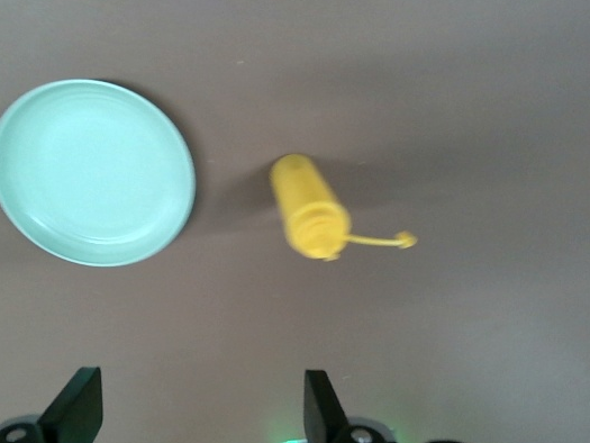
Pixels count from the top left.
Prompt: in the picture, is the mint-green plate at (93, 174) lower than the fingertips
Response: No.

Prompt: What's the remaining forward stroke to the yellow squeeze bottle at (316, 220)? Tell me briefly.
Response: 177mm more.

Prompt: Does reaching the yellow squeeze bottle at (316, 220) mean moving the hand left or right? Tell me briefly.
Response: Should be right.

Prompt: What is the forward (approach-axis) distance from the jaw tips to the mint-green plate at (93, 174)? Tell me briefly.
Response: 304mm forward.

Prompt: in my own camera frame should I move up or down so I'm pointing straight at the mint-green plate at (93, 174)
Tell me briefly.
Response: Shift up.

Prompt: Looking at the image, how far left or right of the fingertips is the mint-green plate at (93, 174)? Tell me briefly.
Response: Looks like 135mm to the left.

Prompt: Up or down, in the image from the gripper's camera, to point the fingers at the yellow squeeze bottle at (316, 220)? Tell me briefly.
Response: Up.

